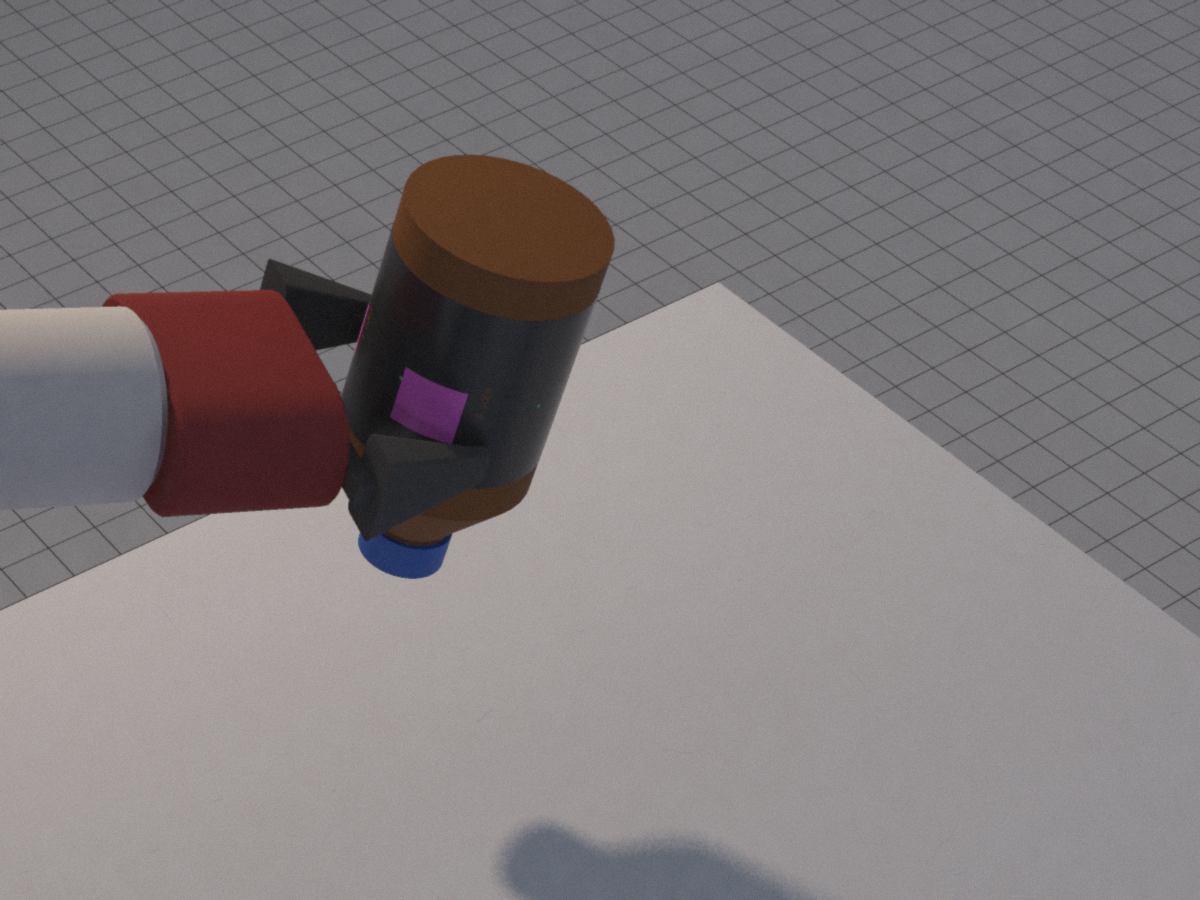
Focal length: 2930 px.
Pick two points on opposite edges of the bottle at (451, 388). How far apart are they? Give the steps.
Physical size: about 14.7 cm
Opposite edges: (390, 574), (526, 165)
Apparent size = sqrt((526 - 390)^2 + (574 - 165)^2) = 431 px
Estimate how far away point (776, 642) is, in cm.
108.4
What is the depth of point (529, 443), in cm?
94.0
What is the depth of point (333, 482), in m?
0.898
